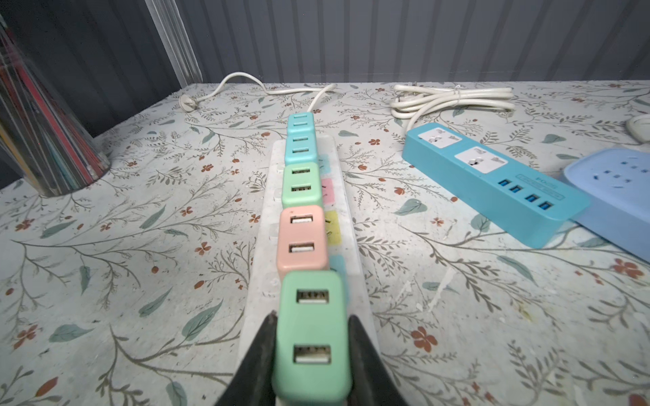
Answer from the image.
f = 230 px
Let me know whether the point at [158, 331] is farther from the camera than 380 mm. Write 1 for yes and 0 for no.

0

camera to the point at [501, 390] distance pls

126 mm

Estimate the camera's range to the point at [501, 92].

334 mm

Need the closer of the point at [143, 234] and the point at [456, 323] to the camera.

The point at [456, 323]

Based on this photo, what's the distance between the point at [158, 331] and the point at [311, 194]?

148 mm

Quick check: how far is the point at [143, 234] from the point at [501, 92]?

496 mm

